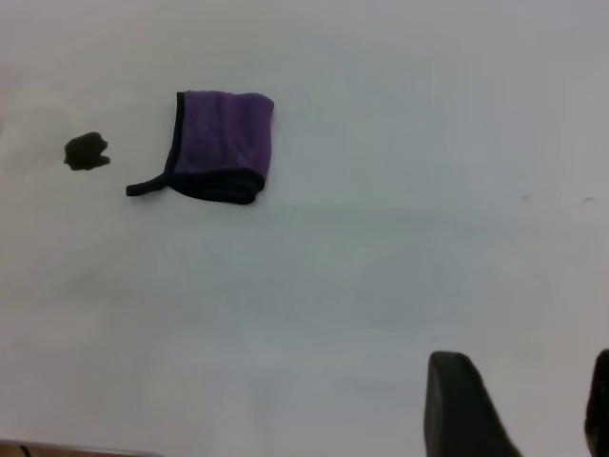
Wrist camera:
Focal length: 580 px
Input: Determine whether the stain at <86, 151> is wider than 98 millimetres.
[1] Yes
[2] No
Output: 2
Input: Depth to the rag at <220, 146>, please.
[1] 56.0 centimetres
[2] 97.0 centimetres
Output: 1
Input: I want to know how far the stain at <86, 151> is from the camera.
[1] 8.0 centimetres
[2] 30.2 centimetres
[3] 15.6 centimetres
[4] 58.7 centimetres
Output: 4
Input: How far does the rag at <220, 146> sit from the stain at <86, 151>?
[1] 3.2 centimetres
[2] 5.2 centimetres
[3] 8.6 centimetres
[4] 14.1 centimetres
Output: 4
